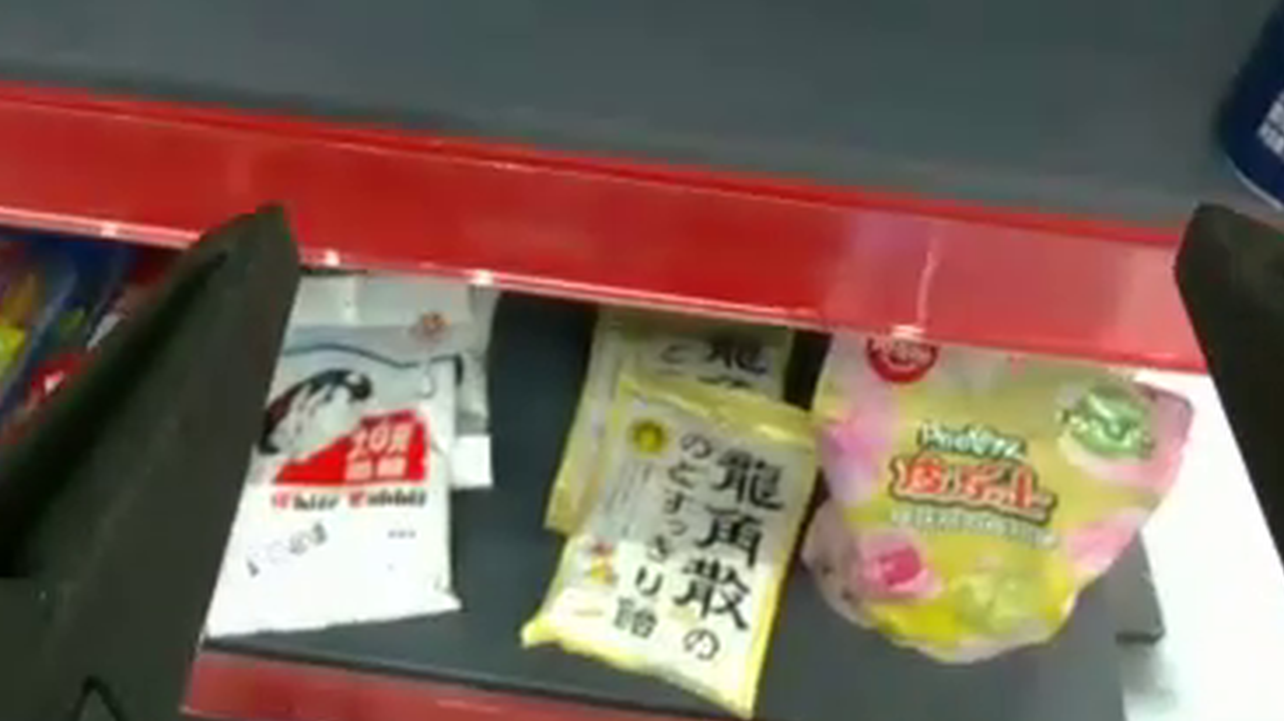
- Do you know how wide the yellow-white packet at (666, 586) is?
A. 0.123 metres
B. 0.526 metres
C. 0.254 metres
- A
